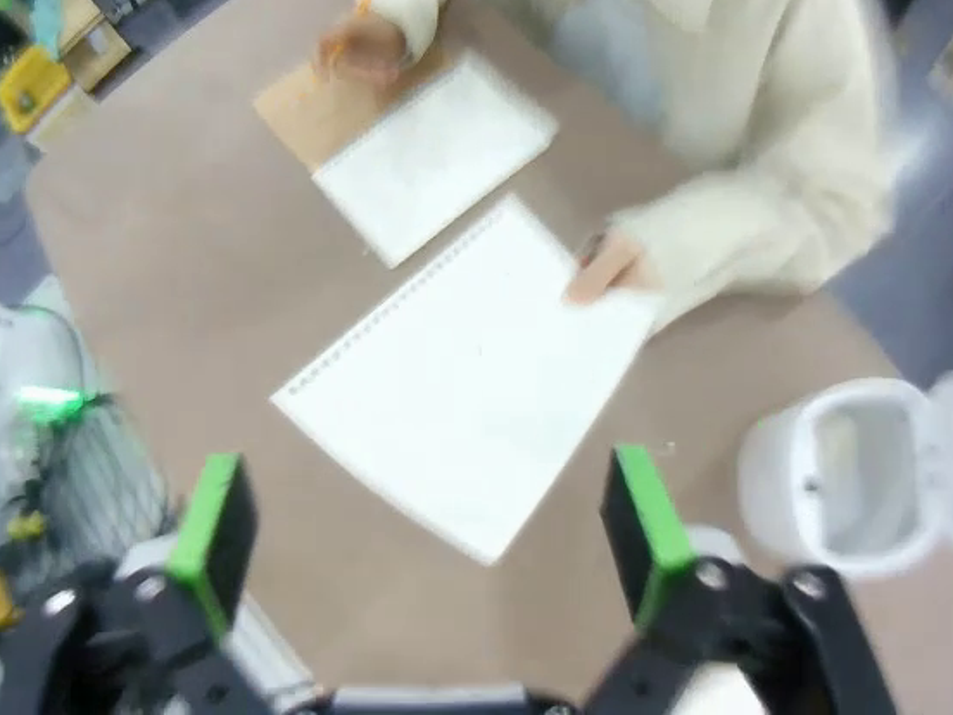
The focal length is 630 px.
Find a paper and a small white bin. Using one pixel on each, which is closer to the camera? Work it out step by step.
Paper: at (468, 132), depth: about 60.6 cm
Small white bin: at (874, 472), depth: about 42.8 cm
Comparison: 42.8 < 60.6
Closer: small white bin
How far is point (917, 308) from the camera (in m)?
1.356
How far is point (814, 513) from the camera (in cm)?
35.8
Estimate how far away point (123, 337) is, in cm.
58.9
